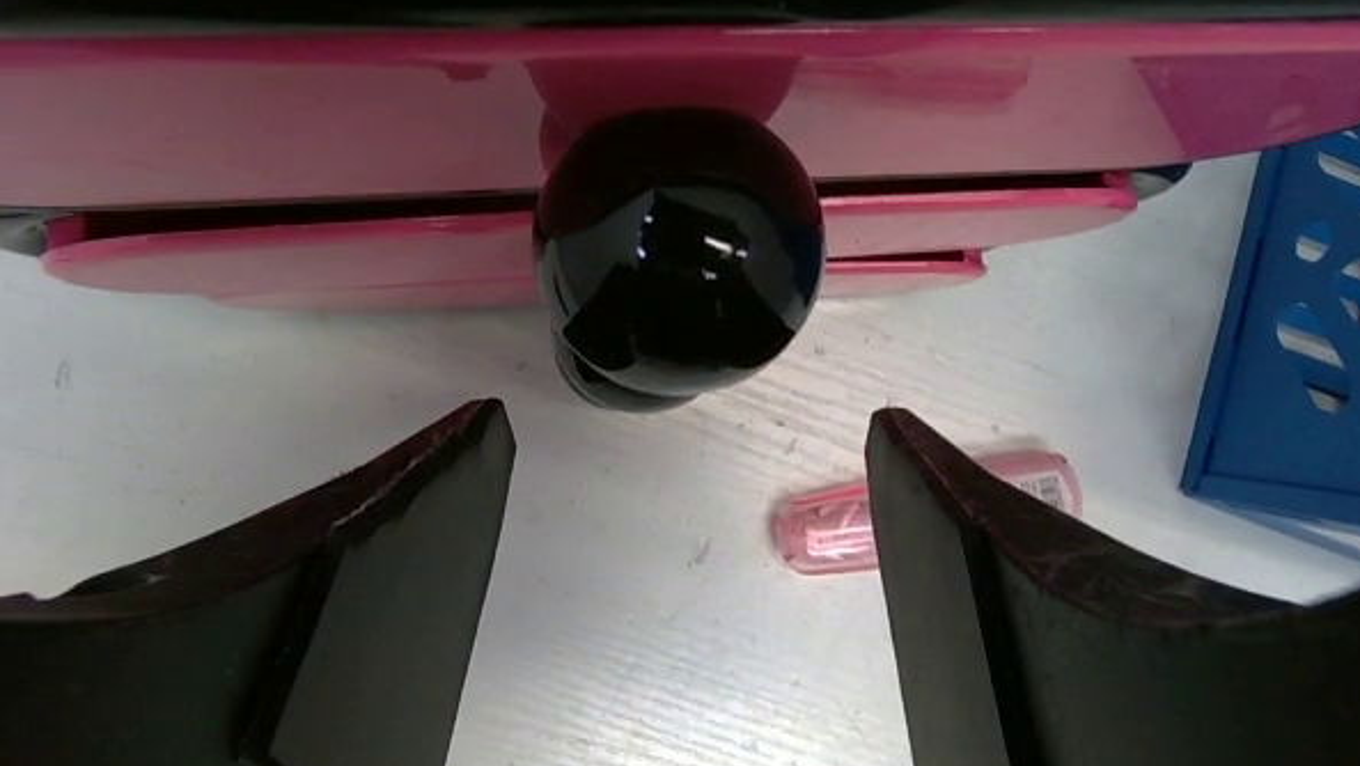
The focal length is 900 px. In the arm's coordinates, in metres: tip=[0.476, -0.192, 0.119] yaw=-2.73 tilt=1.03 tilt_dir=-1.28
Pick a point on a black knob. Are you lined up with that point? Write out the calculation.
Black knob: pixel (675, 251)
Where the gripper would land if it went straight down: (625, 433)
Offset right in the image ≈ -0.012 m (measured in the arm's xy plane; from this camera angle, the point appears right of the landing spot)
Offset up in the image ≈ 0.015 m
Image right, in the arm's axes = (cos(yaw), sin(yaw)) = (cos(-2.73), sin(-2.73)) = (-0.916, -0.400)
Image up, in the arm's axes = (-sin(yaw), cos(yaw)) = (0.400, -0.916)
Move = offset right × image right + offset up × image up = -0.012 × (-0.916, -0.400) + 0.015 × (0.400, -0.916) = (0.017, -0.009) m
Goal = tip + move = (0.476, -0.192) + (0.017, -0.009) = (0.493, -0.201) m
Length of the move = √(0.017² + (-0.009)²) = 0.019 m
Lined up (within 0.02 m)? 0.019 < 0.02, so yes
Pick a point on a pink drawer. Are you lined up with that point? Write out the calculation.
Pink drawer: pixel (276, 111)
Where the gripper would land if it went straight down: (625, 433)
Offset right in the image ≈ -0.048 m
Offset up in the image ≈ 0.027 m
Image right, in the arm's axes = (cos(yaw), sin(yaw)) = (cos(-2.73), sin(-2.73)) = (-0.916, -0.400)
Image up, in the arm's axes = (-sin(yaw), cos(yaw)) = (0.400, -0.916)
Move = offset right × image right + offset up × image up = -0.048 × (-0.916, -0.400) + 0.027 × (0.400, -0.916) = (0.055, -0.006) m
Goal = tip + move = (0.476, -0.192) + (0.055, -0.006) = (0.531, -0.198) m
Length of the move = √(0.055² + (-0.006)²) = 0.055 m
Lined up (within 0.02 m)? 0.055 ≥ 0.02, so no
